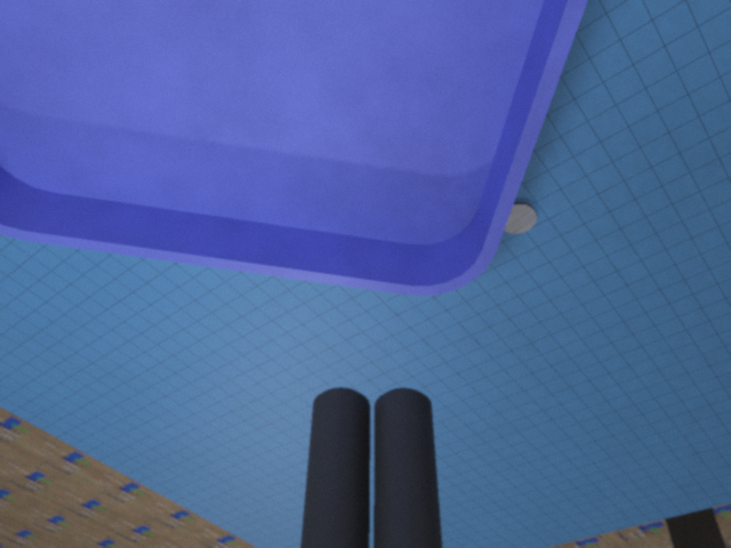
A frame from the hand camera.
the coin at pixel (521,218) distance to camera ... 12 inches
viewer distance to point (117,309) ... 15 inches
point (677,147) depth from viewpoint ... 11 inches
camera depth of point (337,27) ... 10 inches
